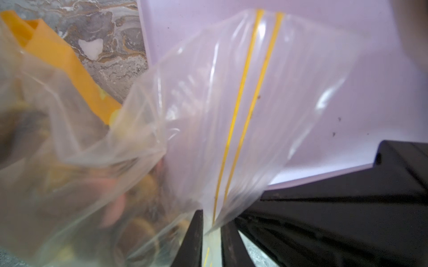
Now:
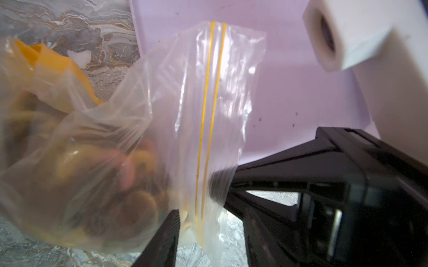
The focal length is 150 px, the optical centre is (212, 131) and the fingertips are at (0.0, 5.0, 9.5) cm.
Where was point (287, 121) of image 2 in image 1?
[327, 129]
